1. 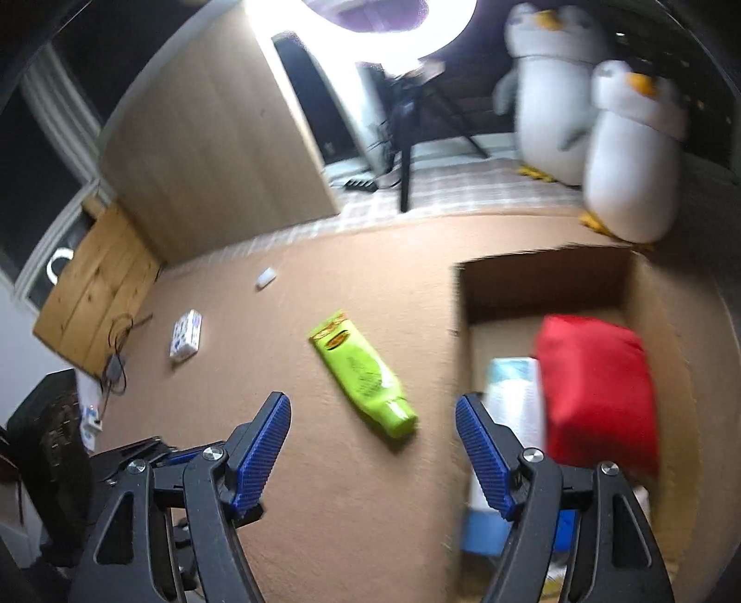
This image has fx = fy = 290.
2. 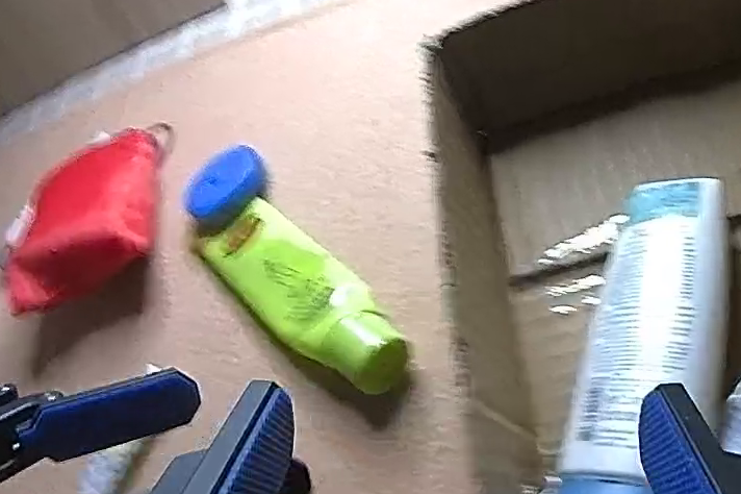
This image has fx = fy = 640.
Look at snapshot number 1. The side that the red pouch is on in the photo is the right.
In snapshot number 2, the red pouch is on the left.
